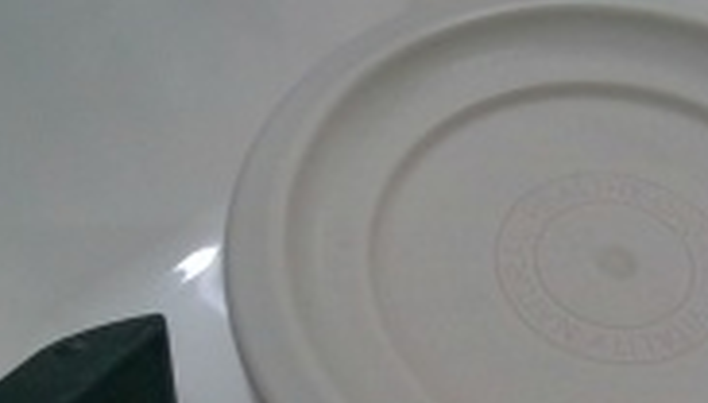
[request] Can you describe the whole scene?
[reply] A round, off-white plastic lid with concentric ridges and a faint ring of embossed lettering fills the right side and is cut off by the frame. It sits against a smooth, glossy white surface with a bright reflection by its left edge. A dark, angular shape, probably a gripper finger, enters at the bottom left.
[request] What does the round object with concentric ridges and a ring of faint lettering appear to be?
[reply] A plastic lid
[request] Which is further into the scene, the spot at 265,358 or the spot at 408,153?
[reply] The spot at 408,153.
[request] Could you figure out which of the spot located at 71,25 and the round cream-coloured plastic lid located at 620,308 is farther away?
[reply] The spot located at 71,25.
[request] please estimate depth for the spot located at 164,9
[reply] 16.5 cm.
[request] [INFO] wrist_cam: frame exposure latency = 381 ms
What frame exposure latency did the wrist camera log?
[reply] 381 ms
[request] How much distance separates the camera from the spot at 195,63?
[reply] 17.5 cm.
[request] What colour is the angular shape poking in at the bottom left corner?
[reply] Very dark green, almost black
